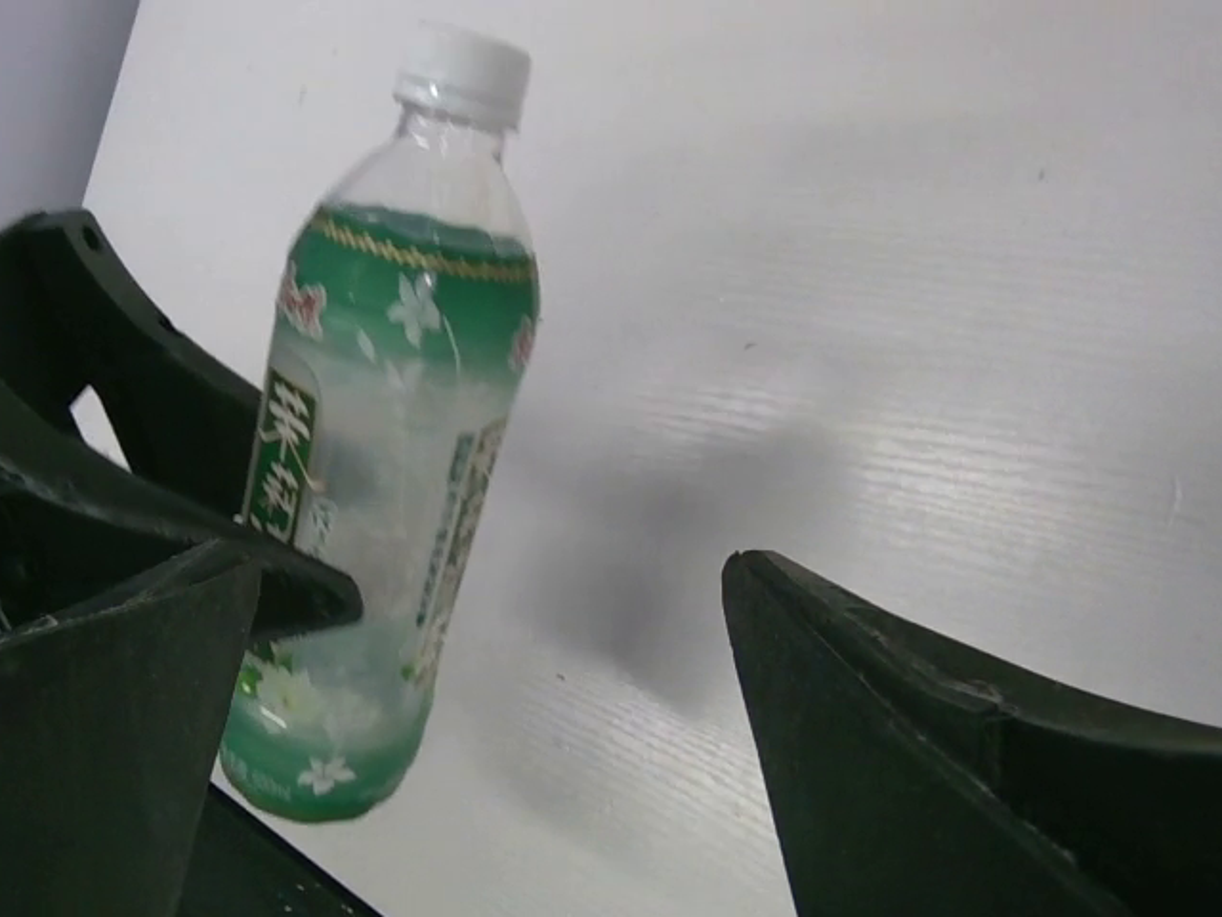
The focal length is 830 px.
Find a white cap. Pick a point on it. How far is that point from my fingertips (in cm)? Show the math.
Where the fingertips would meet: at (485, 556), depth ≈ 14.9 cm
White cap: at (463, 75), depth ≈ 18.0 cm
Ahead = object depth − fingertip depth = 18.0 − 14.9 = 3.1 cm
Right of the fingertips ≈ -0.6 cm
Down from the fingertips ≈ -10.2 cm
Distance = √(ahead² + right² + down²) = √(3.1² + (-0.6)² + (-10.2)²) = 10.7 cm
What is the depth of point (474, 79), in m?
0.181
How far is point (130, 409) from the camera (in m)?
0.250
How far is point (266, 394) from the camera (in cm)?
21.5
